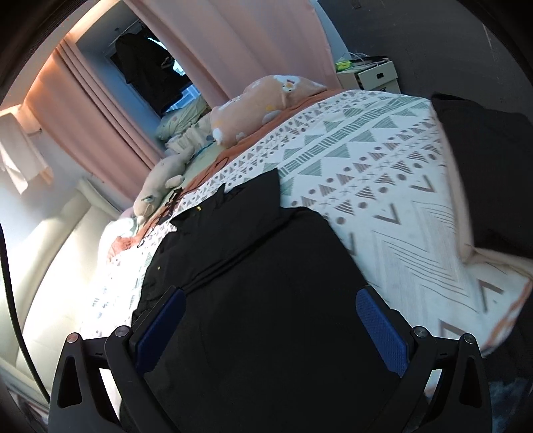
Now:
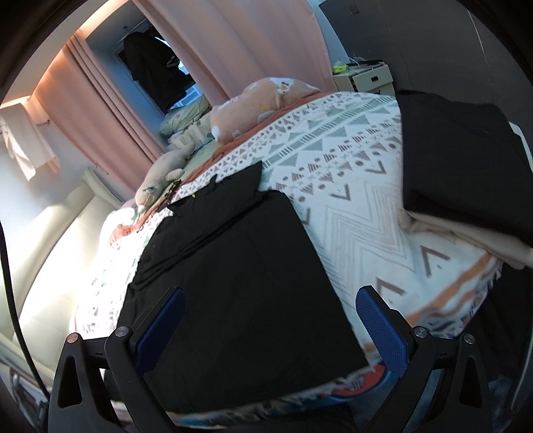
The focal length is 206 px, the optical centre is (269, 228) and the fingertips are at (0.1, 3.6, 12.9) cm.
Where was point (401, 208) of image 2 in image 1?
[468, 243]
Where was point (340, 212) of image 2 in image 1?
[391, 239]
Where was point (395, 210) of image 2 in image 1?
[454, 239]
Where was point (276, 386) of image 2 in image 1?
out of view
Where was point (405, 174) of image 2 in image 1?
[468, 200]
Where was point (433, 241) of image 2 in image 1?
[489, 274]
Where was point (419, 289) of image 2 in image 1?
[480, 329]
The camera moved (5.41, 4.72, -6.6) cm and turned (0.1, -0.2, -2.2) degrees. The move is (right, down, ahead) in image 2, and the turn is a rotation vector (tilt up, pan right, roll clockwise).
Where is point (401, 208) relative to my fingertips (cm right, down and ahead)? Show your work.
Same point in image 1: (468, 243)
Lens distortion: too large to triangulate
Depth by eye ≈ 20.4 cm
Right of the camera ≈ 15.4 cm
Down from the camera ≈ -2.4 cm
Offset = (right, down, depth) - fingertips = (15.4, -2.4, 20.4) - (0.1, 3.6, 12.9) = (15.3, -6.0, 7.5) cm
Would closing now pinch that exact spot? no
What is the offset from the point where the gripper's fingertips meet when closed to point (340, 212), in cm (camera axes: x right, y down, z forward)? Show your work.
Same point in image 1: (391, 239)
Lens distortion: too large to triangulate
Depth by eye ≈ 30.8 cm
Right of the camera ≈ 11.2 cm
Down from the camera ≈ -2.6 cm
Offset = (right, down, depth) - fingertips = (11.2, -2.6, 30.8) - (0.1, 3.6, 12.9) = (11.1, -6.2, 17.9) cm
Would closing now pinch that exact spot? no
